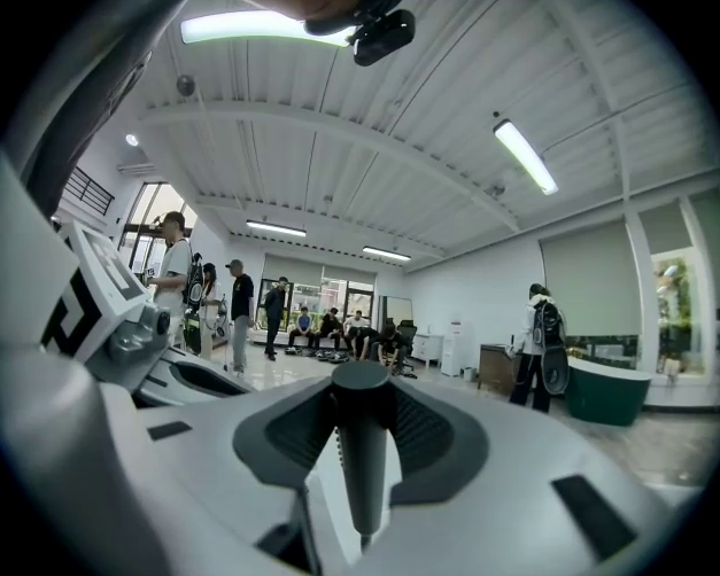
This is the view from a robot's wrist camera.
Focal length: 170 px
- Pixel (500,349) — depth?
- About 2.11 m.
- What's the depth to pixel (396,350)?
- About 3.13 m.
- Pixel (277,199) and pixel (413,332): which one is nearer to the camera?
- Pixel (277,199).
- Pixel (229,247): how much farther than pixel (444,211)?
- About 1.45 m.
- what depth is pixel (376,202) at
- About 2.67 m.
- I need the actual distance from pixel (500,349) to pixel (229,247), not the on-screen one.
- About 6.41 m.
